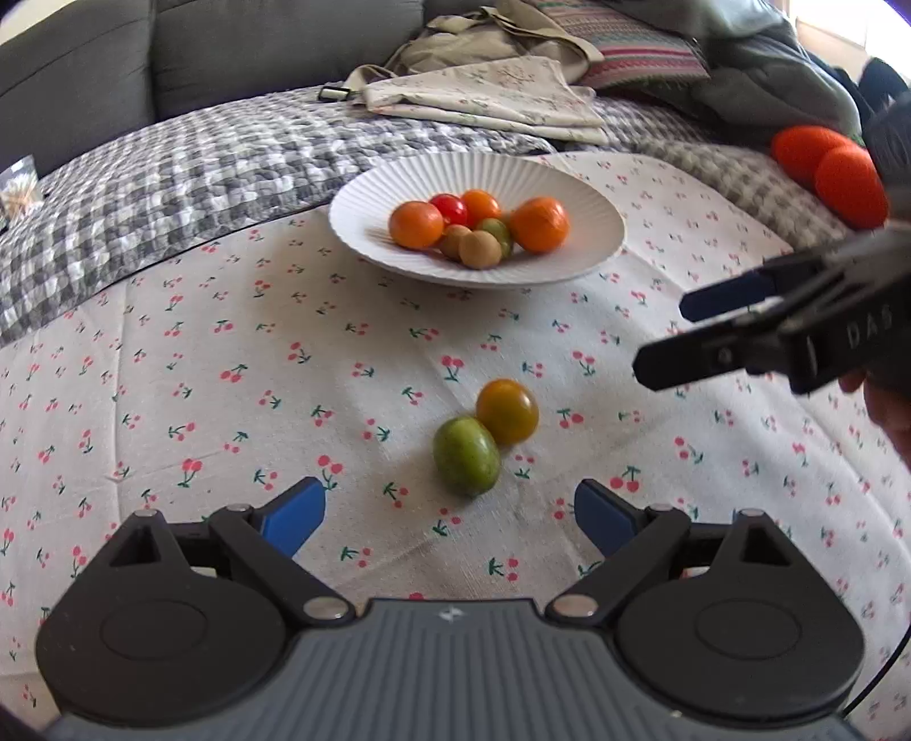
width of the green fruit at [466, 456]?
The green fruit at [466, 456]: about 27mm.
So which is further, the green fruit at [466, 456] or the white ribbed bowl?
The white ribbed bowl.
